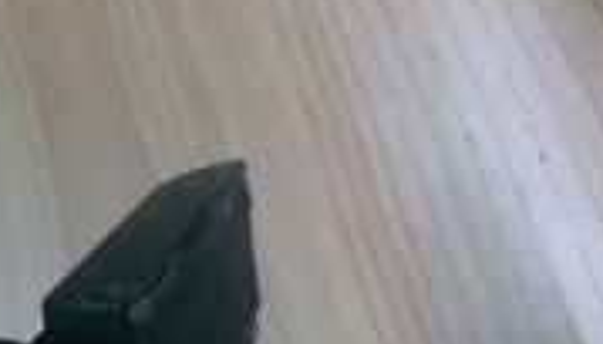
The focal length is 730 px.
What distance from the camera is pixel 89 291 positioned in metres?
0.071

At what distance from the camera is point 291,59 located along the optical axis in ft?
0.599

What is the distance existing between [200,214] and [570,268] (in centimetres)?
9.5

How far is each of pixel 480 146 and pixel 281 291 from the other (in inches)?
2.17

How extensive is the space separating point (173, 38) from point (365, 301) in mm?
83

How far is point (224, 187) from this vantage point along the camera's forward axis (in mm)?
94

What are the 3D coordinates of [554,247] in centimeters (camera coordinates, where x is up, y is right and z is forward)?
(-1.7, 5.5, 15.3)

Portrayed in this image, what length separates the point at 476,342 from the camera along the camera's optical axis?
14.8 cm

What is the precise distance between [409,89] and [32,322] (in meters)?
0.096

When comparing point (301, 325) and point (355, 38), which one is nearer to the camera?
point (301, 325)

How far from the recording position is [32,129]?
0.609ft

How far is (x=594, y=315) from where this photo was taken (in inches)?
5.74

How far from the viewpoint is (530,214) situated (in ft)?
0.514

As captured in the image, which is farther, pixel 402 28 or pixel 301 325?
pixel 402 28

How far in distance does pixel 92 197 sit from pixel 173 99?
1.14 inches

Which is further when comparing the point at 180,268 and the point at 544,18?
the point at 544,18

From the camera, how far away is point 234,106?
0.180 metres

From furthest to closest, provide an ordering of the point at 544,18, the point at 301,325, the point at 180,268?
the point at 544,18 → the point at 301,325 → the point at 180,268

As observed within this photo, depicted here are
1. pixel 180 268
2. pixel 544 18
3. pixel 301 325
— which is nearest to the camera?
pixel 180 268

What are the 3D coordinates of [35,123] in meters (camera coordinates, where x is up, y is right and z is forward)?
(0.012, -0.061, 0.186)

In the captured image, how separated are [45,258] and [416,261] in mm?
80

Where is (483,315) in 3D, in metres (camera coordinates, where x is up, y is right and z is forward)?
(-0.030, 0.038, 0.150)

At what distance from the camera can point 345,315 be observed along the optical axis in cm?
15.5
